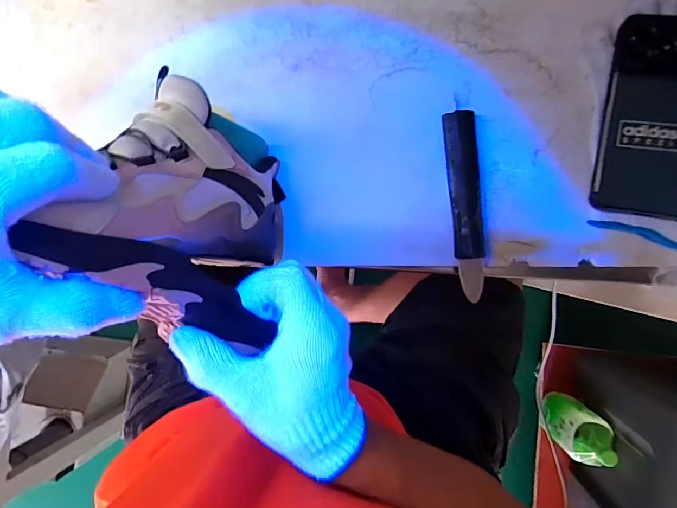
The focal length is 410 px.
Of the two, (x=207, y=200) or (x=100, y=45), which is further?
(x=100, y=45)

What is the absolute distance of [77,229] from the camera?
198 mm

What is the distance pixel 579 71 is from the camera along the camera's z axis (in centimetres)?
35.5

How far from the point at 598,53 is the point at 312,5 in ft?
0.85

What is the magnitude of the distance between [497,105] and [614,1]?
0.416 feet

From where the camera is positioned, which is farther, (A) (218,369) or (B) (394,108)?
(B) (394,108)

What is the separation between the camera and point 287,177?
389mm

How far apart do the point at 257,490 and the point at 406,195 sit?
268 mm

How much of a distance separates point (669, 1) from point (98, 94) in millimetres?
530

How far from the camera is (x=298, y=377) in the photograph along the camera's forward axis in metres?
0.26

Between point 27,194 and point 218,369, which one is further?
point 218,369

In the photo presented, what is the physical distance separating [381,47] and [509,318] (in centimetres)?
39.0

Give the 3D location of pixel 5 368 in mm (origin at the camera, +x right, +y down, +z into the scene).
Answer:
(-545, 186, 669)

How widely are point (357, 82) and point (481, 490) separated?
14.85 inches

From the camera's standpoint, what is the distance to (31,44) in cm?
41.1

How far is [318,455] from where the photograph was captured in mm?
280

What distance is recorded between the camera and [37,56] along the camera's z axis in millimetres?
412

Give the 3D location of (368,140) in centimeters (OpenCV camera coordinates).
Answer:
(2.8, -10.8, 38.0)

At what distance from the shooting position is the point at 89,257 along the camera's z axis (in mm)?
209

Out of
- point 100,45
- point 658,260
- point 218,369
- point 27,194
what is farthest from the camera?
point 100,45

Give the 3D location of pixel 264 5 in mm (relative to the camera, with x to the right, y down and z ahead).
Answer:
(-70, -239, 382)

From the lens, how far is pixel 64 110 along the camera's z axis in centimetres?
41.1

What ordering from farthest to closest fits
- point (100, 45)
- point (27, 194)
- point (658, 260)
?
1. point (100, 45)
2. point (658, 260)
3. point (27, 194)
